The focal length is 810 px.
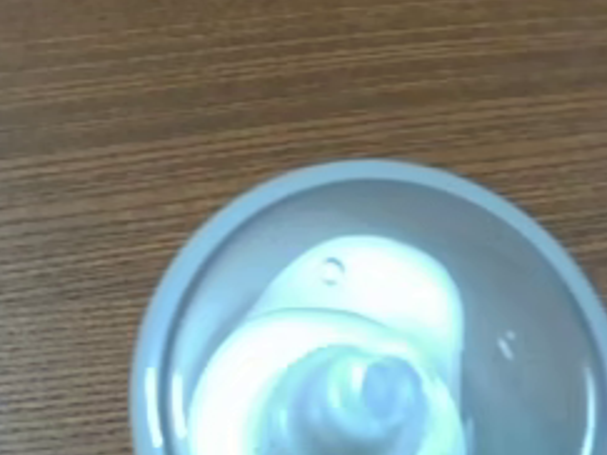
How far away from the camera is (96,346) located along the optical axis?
0.623ft

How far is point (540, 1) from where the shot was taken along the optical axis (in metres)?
0.240

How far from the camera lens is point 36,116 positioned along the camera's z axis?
21.2 cm

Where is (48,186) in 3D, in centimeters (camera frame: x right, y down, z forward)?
(-6.5, -1.0, 20.4)

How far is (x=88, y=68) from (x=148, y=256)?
0.057m

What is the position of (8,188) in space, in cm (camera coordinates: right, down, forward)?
(-7.5, -1.0, 20.3)

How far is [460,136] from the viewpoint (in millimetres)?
220

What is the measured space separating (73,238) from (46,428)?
4.6 cm

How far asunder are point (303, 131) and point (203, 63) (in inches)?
1.34

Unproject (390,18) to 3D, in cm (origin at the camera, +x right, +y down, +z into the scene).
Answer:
(2.5, -6.0, 23.3)

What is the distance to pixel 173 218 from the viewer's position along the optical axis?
0.204m

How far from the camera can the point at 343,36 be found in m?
0.229

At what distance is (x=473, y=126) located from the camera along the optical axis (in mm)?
222

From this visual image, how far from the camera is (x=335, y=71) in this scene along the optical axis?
0.225m

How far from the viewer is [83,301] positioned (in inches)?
7.63
